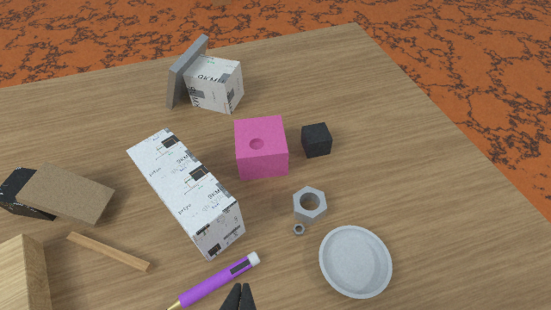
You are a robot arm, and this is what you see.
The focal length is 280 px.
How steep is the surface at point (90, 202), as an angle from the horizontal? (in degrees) 34°
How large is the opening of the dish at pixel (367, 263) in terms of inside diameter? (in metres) 0.070 meters
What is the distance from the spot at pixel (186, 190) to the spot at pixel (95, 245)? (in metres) 0.138 meters
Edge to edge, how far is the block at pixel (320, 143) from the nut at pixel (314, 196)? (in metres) 0.057 meters
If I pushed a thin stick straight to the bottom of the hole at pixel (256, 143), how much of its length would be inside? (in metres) 0.007 meters
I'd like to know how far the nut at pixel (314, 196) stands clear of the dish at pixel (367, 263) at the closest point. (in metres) 0.022 meters
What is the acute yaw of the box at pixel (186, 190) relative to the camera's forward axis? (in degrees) 41°
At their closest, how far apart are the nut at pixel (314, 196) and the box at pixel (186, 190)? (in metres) 0.062 meters
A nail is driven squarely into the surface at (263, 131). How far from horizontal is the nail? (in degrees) 90°
